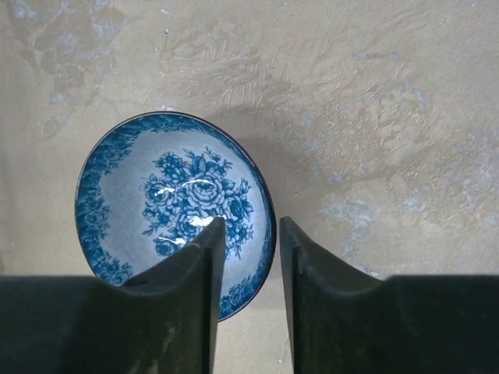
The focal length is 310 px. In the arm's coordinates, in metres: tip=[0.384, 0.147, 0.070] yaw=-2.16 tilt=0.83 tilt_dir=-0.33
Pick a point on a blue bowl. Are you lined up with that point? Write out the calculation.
Blue bowl: pixel (165, 173)
Spot straight below the gripper: (267, 212)
Gap right in the picture ~ -0.070 m
Gap up in the picture ~ 0.023 m
Picture right, in the arm's axes = (cos(yaw), sin(yaw)) = (cos(-2.16), sin(-2.16)) = (-0.556, -0.831)
Picture up, in the arm's axes = (-sin(yaw), cos(yaw)) = (0.831, -0.556)
Move = gap right * picture right + gap up * picture up = -0.070 * (-0.556, -0.831) + 0.023 * (0.831, -0.556) = (0.058, 0.045) m
Target = tip + move = (0.384, 0.147) + (0.058, 0.045) = (0.442, 0.192) m
Distance to move = sqrt(0.058**2 + 0.045**2) = 0.073 m
Lined up (within 0.02 m)? 0.073 >= 0.02, so no
